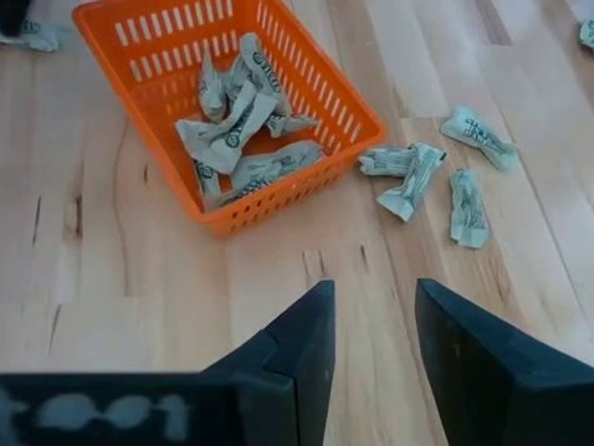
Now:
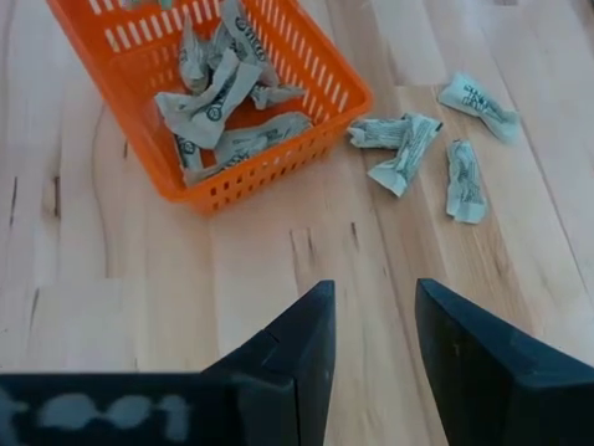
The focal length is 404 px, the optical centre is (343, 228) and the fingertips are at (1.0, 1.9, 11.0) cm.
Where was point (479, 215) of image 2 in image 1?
[481, 240]
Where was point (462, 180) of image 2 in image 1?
[465, 207]
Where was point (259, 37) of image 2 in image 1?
[274, 70]
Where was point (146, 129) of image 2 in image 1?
[166, 154]
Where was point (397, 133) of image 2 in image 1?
[403, 162]
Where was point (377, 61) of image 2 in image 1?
[382, 94]
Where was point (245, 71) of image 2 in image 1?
[261, 101]
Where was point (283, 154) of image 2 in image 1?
[300, 180]
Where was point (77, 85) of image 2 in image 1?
[101, 111]
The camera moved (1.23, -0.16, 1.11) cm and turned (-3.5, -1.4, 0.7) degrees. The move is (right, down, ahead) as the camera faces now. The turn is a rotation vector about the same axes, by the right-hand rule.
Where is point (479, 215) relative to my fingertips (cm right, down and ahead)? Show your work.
Match in image 1: (481, 240)
Lens distortion: small
Without the rotation = (481, 240) rotated by (3.5, 1.4, -0.7) degrees = (492, 214)
Shift in x = 492 − 479 = 13 px
Pixels from centre = 492 − 343 = 149 px
Depth = (focal length × move right − pixels from centre × move ahead) / shift = (404 × 1.23 − 149 × 1.11) / 13 = (496.92 − 165.39) / 13 = 331.53 / 13 = 25.5 cm
Right of the camera = (x − centre x) × depth / focal length = (479 − 343) × 25.5 / 404 = 8.6 cm
Down from the camera = (y − centre y) × depth / focal length = (215 − 228) × 25.5 / 404 = -0.8 cm
From the fingertips = (right, down, depth) − fingertips = (8.6, -0.8, 25.5) − (1.0, 1.9, 11.0) = (7.6, -2.7, 14.5) cm
Is that point where the fingertips would close? no
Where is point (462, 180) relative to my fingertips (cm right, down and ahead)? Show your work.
Match in image 1: (465, 207)
Lens distortion: small
Without the rotation = (465, 207) rotated by (3.5, 1.4, -0.7) degrees = (476, 180)
Shift in x = 476 − 462 = 14 px
Pixels from centre = 476 − 343 = 133 px
Depth = (focal length × move right − pixels from centre × move ahead) / shift = (404 × 1.23 − 133 × 1.11) / 14 = (496.92 − 147.63) / 14 = 349.29 / 14 = 24.9 cm
Right of the camera = (x − centre x) × depth / focal length = (462 − 343) × 24.9 / 404 = 7.3 cm
Down from the camera = (y − centre y) × depth / focal length = (180 − 228) × 24.9 / 404 = -3.0 cm
From the fingertips = (right, down, depth) − fingertips = (7.3, -3.0, 24.9) − (1.0, 1.9, 11.0) = (6.3, -4.9, 13.9) cm
Is that point where the fingertips would close? no
